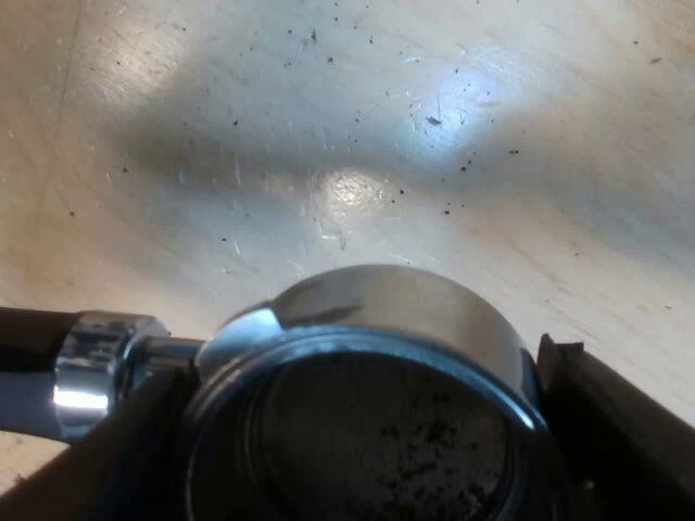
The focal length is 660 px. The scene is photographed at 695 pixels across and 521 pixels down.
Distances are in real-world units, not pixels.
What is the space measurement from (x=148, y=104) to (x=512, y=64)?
13.9 cm

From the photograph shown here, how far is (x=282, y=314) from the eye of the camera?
0.339 ft

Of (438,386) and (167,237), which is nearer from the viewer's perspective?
(438,386)

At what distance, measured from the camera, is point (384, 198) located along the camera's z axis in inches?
9.63

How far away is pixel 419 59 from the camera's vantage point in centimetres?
22.7

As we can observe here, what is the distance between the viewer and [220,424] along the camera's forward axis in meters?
0.111

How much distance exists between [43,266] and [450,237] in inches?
7.24

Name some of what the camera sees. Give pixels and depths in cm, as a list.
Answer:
- basket (380, 433): 12.3 cm
- light wooden table (326, 131): 24.4 cm
- chrome collar (92, 364): 14.1 cm

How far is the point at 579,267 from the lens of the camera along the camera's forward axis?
232mm

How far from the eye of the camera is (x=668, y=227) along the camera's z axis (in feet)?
0.721

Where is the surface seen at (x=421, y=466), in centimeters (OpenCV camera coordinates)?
(1.2, 3.6, 12.3)

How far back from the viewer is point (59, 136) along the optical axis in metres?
0.277

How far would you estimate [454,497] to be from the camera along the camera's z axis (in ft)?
0.403

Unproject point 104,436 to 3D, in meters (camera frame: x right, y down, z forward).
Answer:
(-0.032, 0.021, 0.084)

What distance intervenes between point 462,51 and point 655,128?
2.63 inches

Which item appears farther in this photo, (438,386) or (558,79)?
(558,79)

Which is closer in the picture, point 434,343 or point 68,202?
point 434,343

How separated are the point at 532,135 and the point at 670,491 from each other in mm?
168
